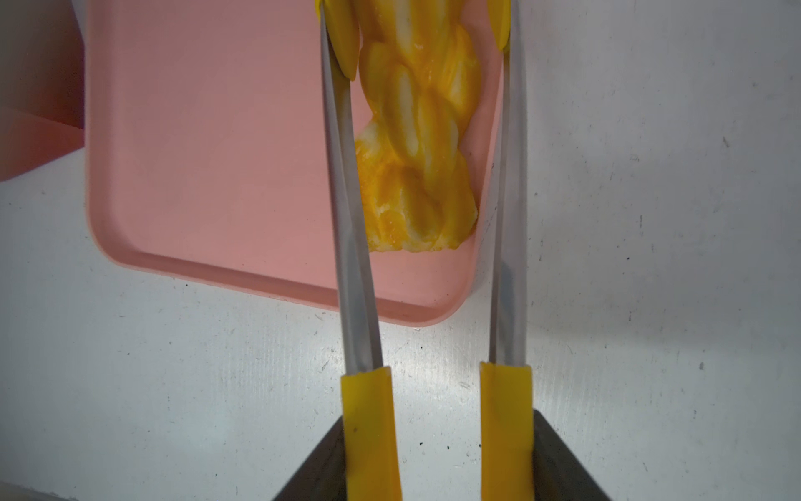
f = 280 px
Is the gap between the fingertips and the braided loaf near (420, 143) smaller than 0.076m? (Y/N)
=> N
